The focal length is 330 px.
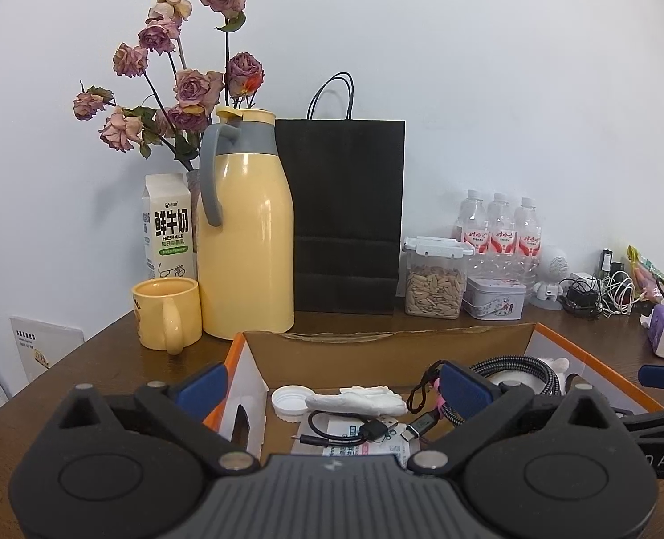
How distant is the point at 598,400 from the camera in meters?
0.067

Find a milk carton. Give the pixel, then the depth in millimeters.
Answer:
(168, 225), 486 millimeters

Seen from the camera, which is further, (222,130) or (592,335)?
(592,335)

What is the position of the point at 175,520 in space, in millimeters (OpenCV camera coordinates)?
(-26, 41, 38)

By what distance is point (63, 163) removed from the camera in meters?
0.636

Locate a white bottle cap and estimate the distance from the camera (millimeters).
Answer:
(292, 400), 282 millimeters

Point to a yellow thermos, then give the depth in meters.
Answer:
[246, 234], 0.407 meters

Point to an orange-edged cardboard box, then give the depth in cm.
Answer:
[381,354], 31.5 cm

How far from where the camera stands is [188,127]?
1.447 ft

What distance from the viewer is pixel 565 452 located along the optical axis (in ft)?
0.163

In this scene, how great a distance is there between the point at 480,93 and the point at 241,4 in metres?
0.497

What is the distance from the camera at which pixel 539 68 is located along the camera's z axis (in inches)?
21.54

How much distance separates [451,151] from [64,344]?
1151mm

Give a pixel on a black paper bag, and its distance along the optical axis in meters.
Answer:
(346, 216), 0.540 meters

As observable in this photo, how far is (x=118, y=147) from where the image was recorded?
409 mm

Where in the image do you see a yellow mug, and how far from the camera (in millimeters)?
[168, 314], 350 millimeters

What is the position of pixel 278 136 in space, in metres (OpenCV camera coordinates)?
(-0.092, -0.227, 0.531)

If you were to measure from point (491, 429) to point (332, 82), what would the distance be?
2.165ft

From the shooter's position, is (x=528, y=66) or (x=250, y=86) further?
(x=528, y=66)

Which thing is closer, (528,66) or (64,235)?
(528,66)

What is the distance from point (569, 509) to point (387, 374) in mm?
295

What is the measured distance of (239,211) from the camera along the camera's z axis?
398mm

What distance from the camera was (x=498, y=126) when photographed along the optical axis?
59.0 centimetres
